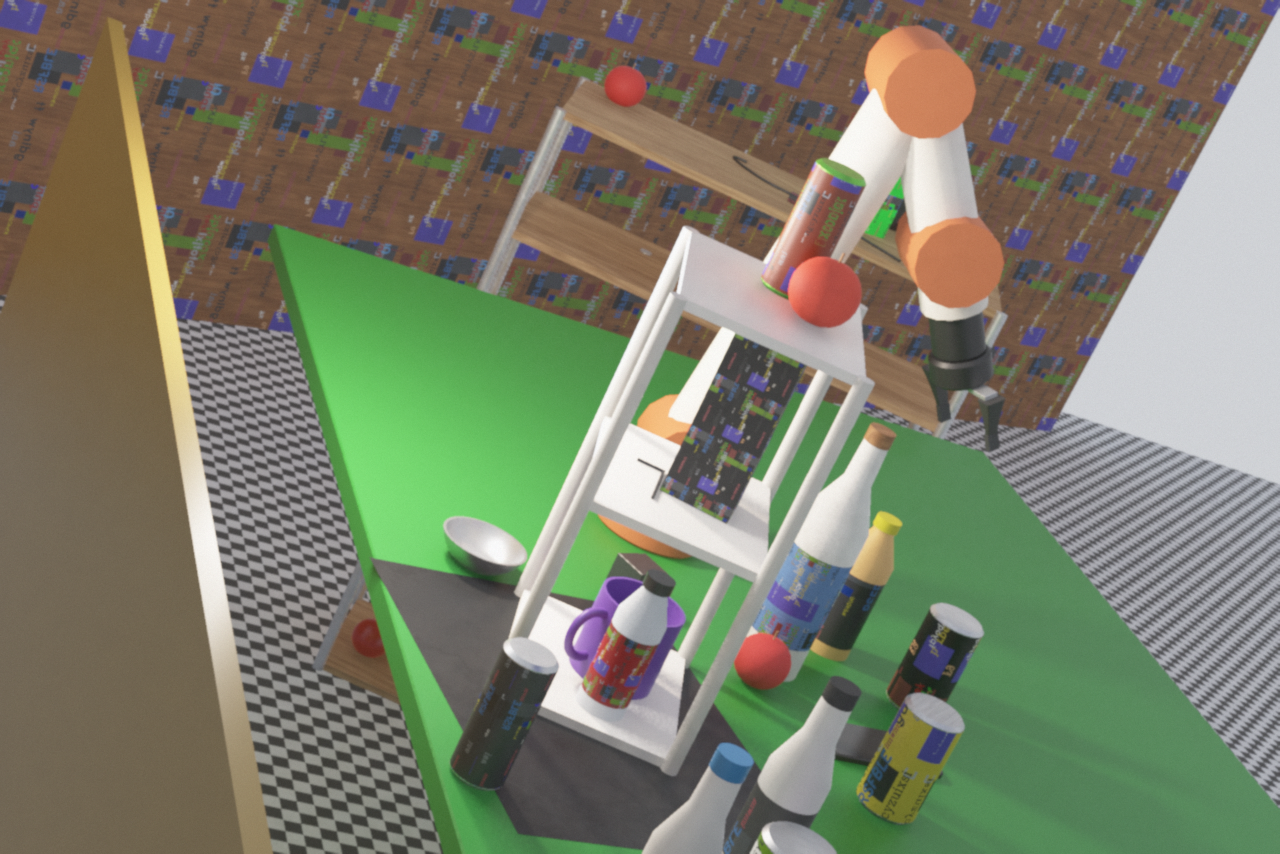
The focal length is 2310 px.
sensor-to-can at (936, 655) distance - 8.4 feet
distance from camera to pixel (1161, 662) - 19.3 feet
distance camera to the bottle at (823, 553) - 8.1 feet
